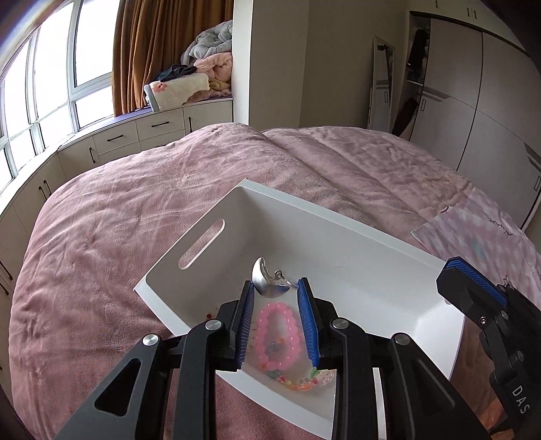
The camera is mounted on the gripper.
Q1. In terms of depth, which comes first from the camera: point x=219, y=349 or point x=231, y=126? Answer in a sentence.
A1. Pretty sure it's point x=219, y=349.

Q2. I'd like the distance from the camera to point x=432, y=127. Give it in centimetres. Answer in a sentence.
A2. Point x=432, y=127 sits about 145.4 centimetres away.

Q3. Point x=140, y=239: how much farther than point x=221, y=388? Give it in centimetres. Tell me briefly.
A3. Around 13.1 centimetres, I think.

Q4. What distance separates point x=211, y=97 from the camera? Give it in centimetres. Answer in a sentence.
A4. I'd say 125.1 centimetres.

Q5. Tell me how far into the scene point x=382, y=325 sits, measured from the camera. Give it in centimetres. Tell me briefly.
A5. 21.6 centimetres or so.

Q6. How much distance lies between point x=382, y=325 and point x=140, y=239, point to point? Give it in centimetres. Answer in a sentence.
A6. That's roughly 39.4 centimetres.

